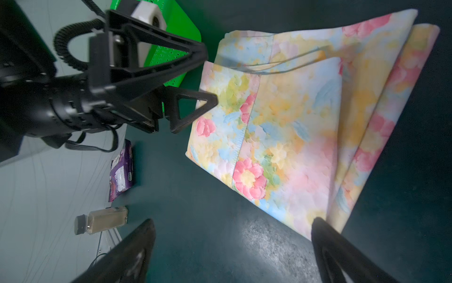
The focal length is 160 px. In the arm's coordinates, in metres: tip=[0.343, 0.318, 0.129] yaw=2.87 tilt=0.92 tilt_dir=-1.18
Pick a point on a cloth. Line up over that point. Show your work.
Cloth: at (267, 142)
Going straight down, the gripper lands at: (285, 207)
Error right in the picture ~ -0.013 m
Error up in the picture ~ 0.067 m
Picture right, in the arm's axes = (cos(yaw), sin(yaw)) = (cos(2.87), sin(2.87)) = (-0.963, 0.268)
Picture up, in the arm's axes = (-sin(yaw), cos(yaw)) = (-0.268, -0.963)
Move = error right * picture right + error up * picture up = -0.013 * (-0.963, 0.268) + 0.067 * (-0.268, -0.963) = (-0.005, -0.068) m
New position = tip + move = (0.343, 0.318) + (-0.005, -0.068) = (0.338, 0.250) m
Distance to move = sqrt((-0.005)**2 + (-0.068)**2) = 0.068 m
Lined up already (within 0.02 m)? 0.068 >= 0.02, so no
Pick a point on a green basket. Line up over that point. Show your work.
Green basket: at (181, 26)
Going straight down, the gripper lands at: (285, 207)
Error right in the picture ~ -0.139 m
Error up in the picture ~ 0.262 m
Picture right, in the arm's axes = (cos(yaw), sin(yaw)) = (cos(2.87), sin(2.87)) = (-0.963, 0.268)
Picture up, in the arm's axes = (-sin(yaw), cos(yaw)) = (-0.268, -0.963)
Move = error right * picture right + error up * picture up = -0.139 * (-0.963, 0.268) + 0.262 * (-0.268, -0.963) = (0.064, -0.290) m
New position = tip + move = (0.343, 0.318) + (0.064, -0.290) = (0.407, 0.028) m
Distance to move = sqrt(0.064**2 + (-0.290)**2) = 0.297 m
Lined up already (within 0.02 m)? 0.297 >= 0.02, so no
